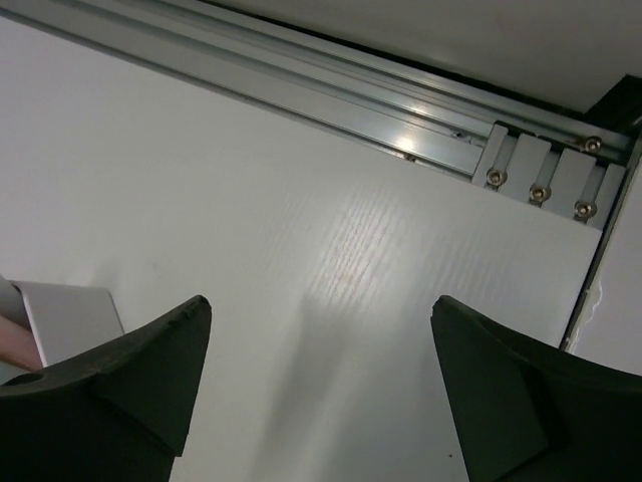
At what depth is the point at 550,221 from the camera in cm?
24.0

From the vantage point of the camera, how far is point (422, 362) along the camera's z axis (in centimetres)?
23.8

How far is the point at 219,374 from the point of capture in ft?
0.83

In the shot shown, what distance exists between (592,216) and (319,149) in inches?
7.07

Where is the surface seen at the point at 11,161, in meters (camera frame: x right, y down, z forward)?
(-0.245, -0.064, 0.303)

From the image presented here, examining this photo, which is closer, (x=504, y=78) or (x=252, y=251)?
(x=252, y=251)

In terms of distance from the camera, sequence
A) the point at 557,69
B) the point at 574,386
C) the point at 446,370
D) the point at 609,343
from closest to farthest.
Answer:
1. the point at 574,386
2. the point at 446,370
3. the point at 609,343
4. the point at 557,69

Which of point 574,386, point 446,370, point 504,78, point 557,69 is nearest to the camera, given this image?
point 574,386

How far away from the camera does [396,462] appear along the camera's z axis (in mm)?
231

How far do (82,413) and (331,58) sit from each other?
0.28 meters

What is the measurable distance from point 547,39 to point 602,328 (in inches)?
7.19

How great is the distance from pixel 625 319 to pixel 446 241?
10.8 cm

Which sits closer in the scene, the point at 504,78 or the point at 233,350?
the point at 233,350

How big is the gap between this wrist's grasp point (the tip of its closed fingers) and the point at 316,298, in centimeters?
10.5

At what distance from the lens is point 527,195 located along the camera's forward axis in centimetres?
25.3

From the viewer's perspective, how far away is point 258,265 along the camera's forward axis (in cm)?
26.2

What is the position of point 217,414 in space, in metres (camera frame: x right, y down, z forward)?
(-0.070, 0.109, 0.251)

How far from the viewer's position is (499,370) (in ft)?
0.30

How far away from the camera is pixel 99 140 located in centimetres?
29.5

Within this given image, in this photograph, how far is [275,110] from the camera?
28.9 centimetres

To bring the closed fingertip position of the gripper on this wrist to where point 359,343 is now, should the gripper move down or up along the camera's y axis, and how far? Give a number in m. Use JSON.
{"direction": "down", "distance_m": 0.039}

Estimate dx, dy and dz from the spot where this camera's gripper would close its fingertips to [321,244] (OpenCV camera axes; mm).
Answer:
(-1, -23, 109)

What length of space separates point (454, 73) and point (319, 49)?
104 mm

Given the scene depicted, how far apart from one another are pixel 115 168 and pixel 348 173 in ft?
0.56

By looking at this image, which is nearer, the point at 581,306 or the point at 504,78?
the point at 581,306

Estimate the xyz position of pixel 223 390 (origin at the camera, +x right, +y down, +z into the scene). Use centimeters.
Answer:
(-6.6, 9.4, 25.2)

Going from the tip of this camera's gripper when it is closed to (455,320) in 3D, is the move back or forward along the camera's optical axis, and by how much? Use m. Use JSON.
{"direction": "back", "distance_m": 0.026}
